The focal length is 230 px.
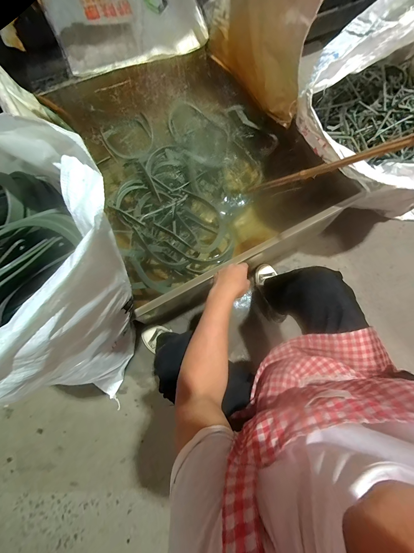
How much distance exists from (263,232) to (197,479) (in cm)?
78.5

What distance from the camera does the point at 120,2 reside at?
2.725ft

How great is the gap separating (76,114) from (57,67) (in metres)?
0.139

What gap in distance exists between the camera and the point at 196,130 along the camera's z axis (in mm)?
863

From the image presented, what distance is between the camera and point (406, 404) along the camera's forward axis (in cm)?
23.3

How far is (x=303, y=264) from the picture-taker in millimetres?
915

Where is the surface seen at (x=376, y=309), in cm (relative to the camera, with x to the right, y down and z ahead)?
(64.8, 12.6, 88.3)

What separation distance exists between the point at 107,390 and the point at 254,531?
719mm

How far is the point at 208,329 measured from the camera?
1.293ft

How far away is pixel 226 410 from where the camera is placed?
0.404 meters

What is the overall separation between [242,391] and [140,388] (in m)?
0.480

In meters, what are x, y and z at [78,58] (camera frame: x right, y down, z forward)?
(-0.462, -0.782, 0.828)

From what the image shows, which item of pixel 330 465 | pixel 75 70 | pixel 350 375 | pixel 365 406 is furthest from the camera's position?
pixel 75 70

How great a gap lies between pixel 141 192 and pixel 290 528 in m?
0.818

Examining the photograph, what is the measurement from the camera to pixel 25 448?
74.6 centimetres

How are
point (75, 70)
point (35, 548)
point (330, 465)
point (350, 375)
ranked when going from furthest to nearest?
point (75, 70), point (35, 548), point (350, 375), point (330, 465)

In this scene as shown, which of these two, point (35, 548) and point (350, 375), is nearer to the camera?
point (350, 375)

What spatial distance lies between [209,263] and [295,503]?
60.1 centimetres

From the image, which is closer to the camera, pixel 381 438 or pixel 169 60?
pixel 381 438

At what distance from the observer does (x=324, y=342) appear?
44.8cm

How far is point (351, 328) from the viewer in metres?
0.435

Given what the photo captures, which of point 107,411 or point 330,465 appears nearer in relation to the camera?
point 330,465

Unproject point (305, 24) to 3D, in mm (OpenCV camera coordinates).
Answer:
(248, -634, 581)
